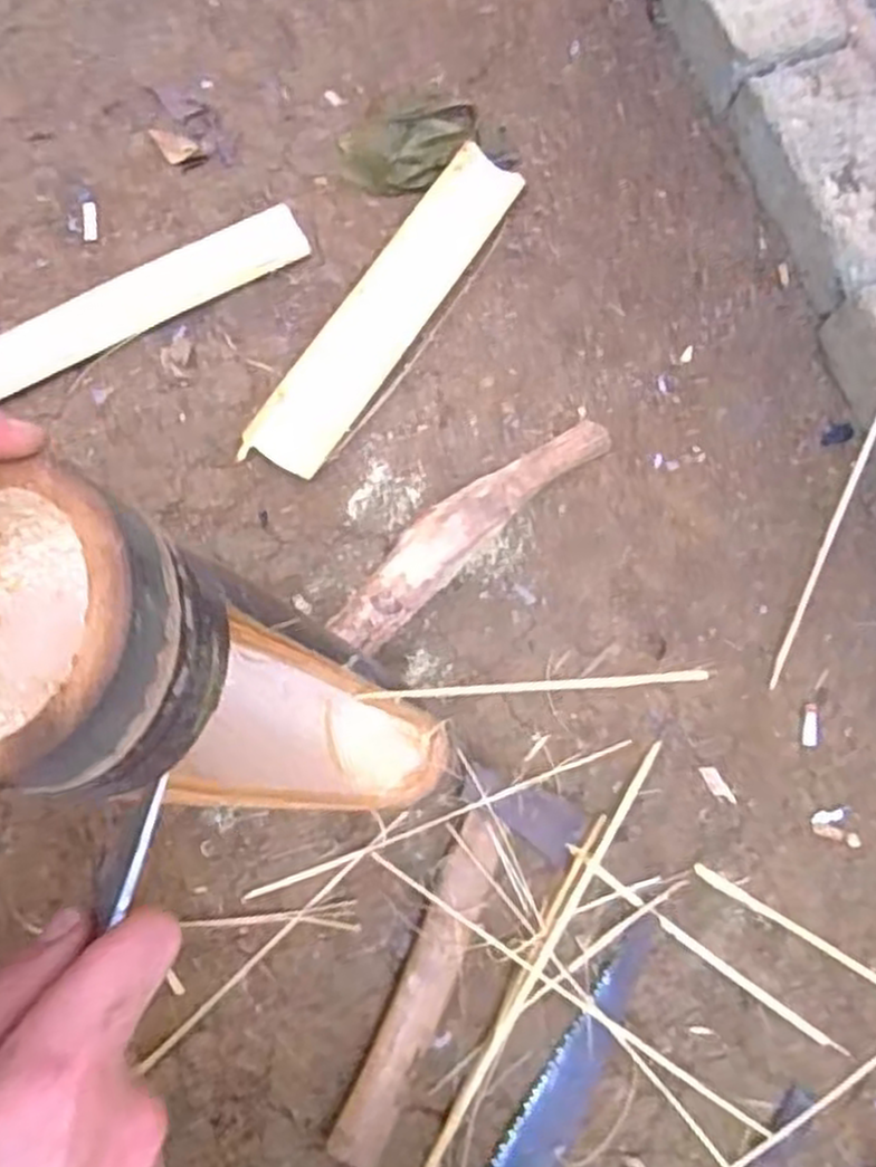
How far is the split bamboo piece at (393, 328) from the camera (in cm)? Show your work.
Edges: (502, 166), (272, 464)
True size ≈ 31.7 cm
Apparent size = √((502 - 272)² + (464 - 166)²) = 376 px
Focal length ≈ 900 px
Depth = focal length × true size / apparent size = 900 × 31.7 / 376 = 75.9 cm
